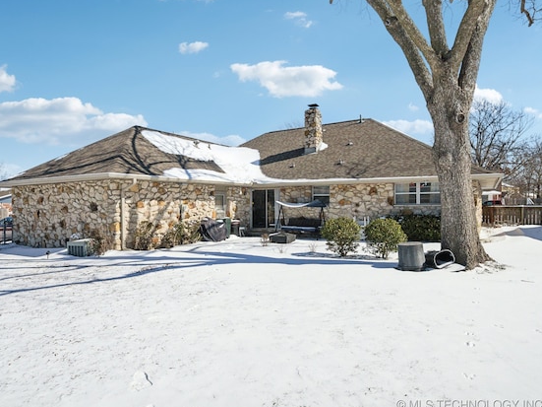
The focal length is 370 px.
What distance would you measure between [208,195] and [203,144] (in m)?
4.56

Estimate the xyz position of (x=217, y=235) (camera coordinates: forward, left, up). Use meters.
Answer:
(14.18, 2.06, -1.22)

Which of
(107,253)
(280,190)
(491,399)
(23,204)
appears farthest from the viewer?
(280,190)

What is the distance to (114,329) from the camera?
4584 mm

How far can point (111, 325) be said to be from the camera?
4730mm

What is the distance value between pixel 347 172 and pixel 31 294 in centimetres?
1207

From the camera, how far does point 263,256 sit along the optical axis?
33.1ft

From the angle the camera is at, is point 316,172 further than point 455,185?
Yes

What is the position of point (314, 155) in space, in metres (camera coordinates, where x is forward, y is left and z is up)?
(18.03, -2.10, 2.34)

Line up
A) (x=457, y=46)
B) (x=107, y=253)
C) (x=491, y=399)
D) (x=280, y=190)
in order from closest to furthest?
(x=491, y=399), (x=457, y=46), (x=107, y=253), (x=280, y=190)

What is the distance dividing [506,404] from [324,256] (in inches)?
281

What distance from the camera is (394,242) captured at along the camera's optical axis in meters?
9.56

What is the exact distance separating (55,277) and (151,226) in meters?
4.52

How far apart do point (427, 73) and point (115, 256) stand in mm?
9442

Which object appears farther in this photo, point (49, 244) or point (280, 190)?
point (280, 190)

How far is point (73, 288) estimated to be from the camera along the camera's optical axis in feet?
22.1

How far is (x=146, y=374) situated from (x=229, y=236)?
1189cm

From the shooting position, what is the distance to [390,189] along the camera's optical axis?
14.8 m

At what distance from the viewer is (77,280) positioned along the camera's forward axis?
7.41 metres

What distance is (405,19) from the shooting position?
312 inches

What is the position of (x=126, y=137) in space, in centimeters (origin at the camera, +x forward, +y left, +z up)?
(1458, 578, 263)

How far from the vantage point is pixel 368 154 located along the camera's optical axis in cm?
1660
